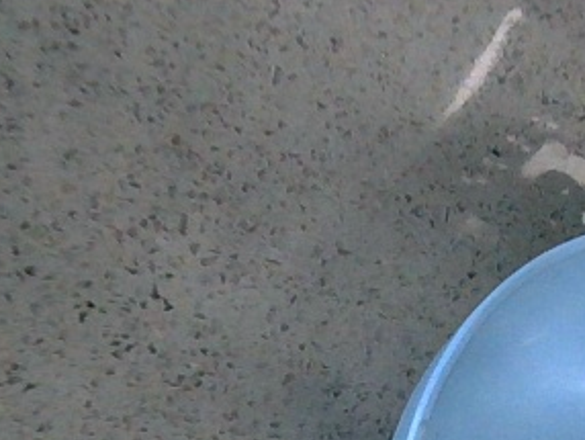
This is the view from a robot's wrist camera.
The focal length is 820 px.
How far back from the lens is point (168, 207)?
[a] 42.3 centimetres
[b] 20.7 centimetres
b
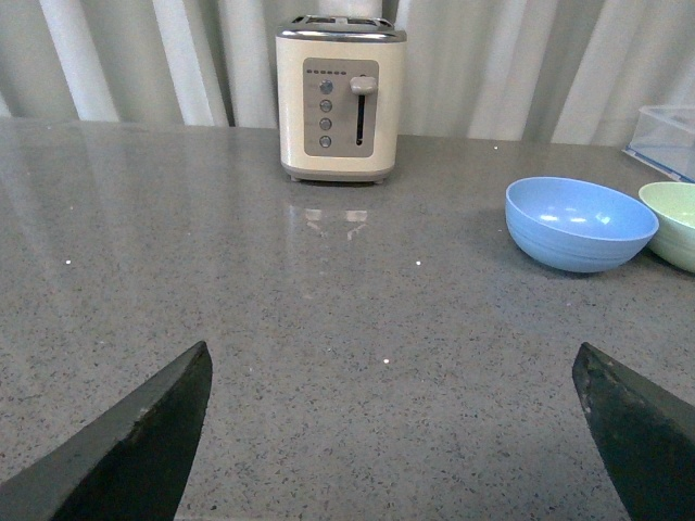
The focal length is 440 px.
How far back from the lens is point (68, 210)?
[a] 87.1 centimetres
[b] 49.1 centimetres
b
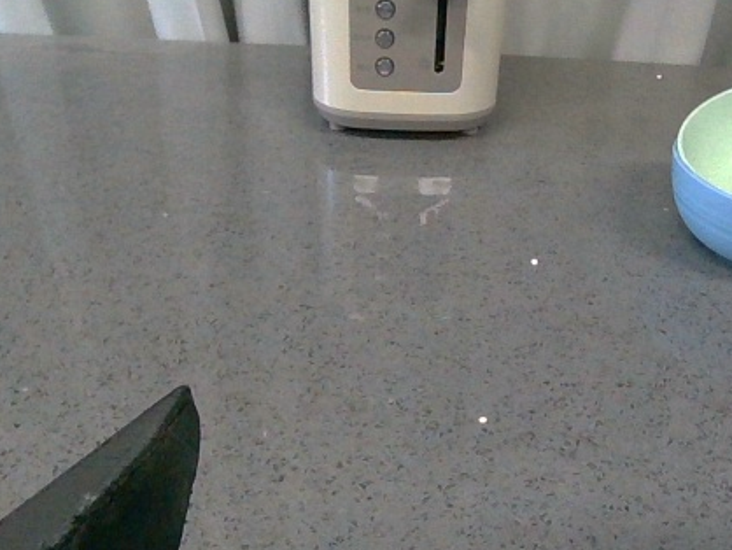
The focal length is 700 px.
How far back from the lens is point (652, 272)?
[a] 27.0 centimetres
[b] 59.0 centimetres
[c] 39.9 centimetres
c
